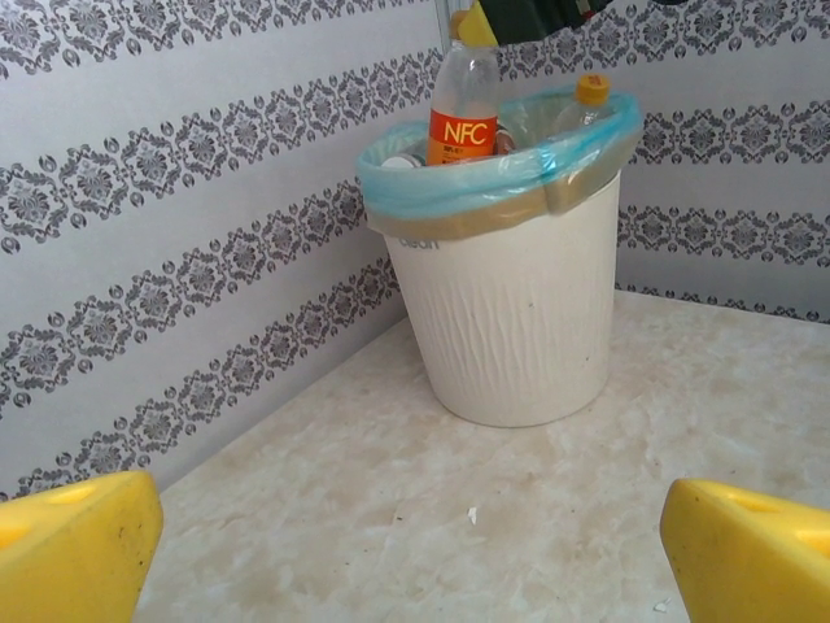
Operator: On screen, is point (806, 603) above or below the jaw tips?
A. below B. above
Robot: A
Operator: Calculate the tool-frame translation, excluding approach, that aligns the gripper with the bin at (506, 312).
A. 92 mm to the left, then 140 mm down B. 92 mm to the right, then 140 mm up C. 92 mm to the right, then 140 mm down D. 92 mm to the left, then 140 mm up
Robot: C
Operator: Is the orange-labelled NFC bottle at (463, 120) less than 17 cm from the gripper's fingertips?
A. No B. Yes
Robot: A
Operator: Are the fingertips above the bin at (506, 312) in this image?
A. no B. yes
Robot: A
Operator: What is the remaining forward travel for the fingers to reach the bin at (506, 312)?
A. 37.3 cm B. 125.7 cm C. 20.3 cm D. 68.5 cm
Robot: A
